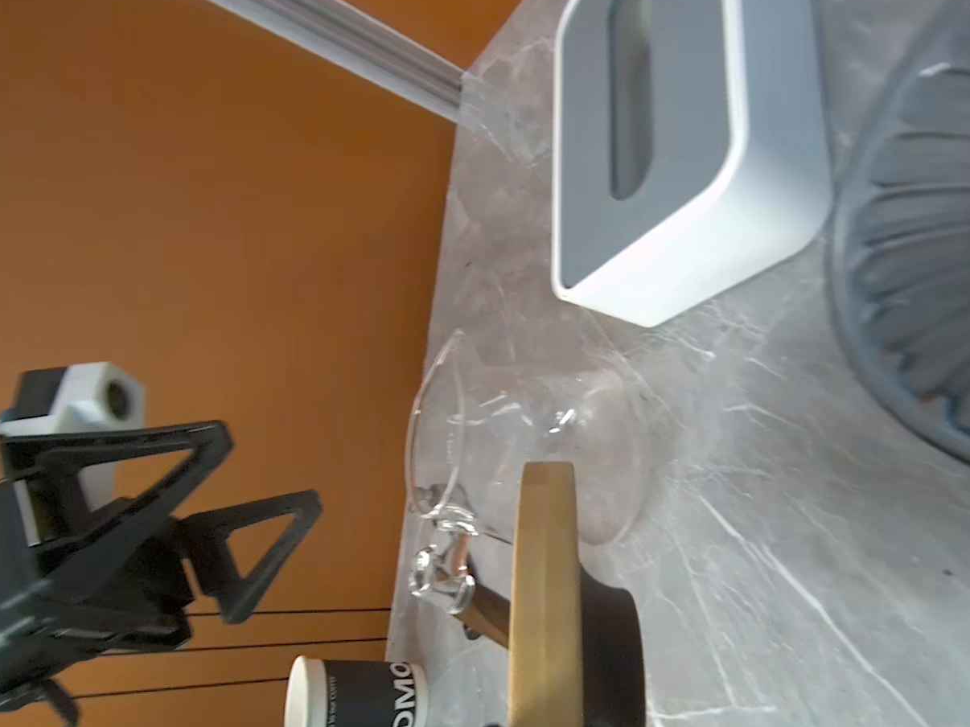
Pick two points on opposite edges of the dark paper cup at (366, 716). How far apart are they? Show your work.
Actual size ≈ 12.2 cm
Endpoints: (285, 716), (425, 716)
Size in pixels = 425 - 285 = 140 px
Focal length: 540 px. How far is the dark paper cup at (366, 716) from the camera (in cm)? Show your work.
Depth = focal length * actual size / size in pixels = 540 * 12.2 / 140 = 47.1 cm
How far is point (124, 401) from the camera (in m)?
0.304
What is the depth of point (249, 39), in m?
0.591
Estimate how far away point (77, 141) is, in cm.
52.1
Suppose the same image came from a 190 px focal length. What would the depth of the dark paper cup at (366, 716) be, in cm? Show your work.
Depth = focal length * actual size / size in pixels = 190 * 12.2 / 140 = 16.6 cm
